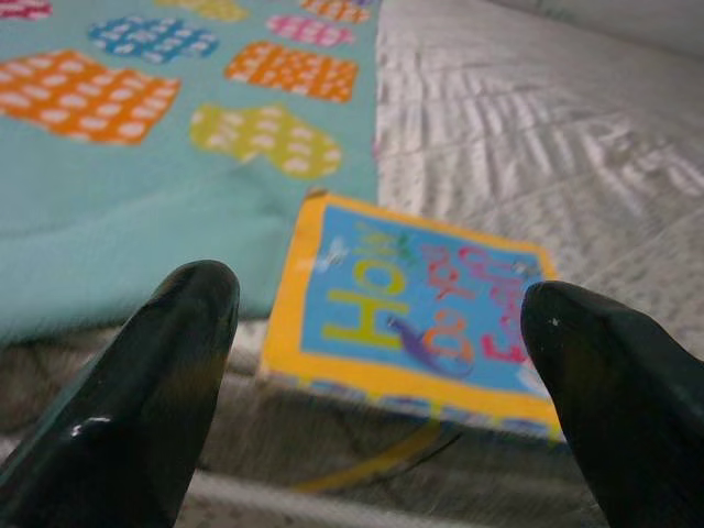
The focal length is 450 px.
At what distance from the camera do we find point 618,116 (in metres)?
0.66

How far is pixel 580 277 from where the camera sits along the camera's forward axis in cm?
32.3

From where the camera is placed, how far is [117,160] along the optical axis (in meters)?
0.30

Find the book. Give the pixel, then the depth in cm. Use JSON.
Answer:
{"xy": [419, 315], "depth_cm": 24.3}

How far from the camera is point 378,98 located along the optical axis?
1.620ft

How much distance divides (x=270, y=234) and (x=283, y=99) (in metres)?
0.22

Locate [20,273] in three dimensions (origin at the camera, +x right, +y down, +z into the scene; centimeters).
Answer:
(-15.5, 0.5, 20.3)

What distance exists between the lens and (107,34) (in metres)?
0.46

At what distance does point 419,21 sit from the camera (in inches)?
33.02

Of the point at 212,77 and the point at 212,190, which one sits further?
the point at 212,77

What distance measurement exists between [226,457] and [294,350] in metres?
0.07

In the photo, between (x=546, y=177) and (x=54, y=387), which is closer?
(x=54, y=387)

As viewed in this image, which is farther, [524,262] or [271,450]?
[524,262]

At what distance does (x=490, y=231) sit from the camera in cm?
34.4

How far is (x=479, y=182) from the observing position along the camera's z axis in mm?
400

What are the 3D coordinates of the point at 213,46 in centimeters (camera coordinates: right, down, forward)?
(-16.2, -24.3, 49.9)

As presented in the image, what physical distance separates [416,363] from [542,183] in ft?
0.94

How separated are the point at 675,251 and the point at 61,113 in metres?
0.51
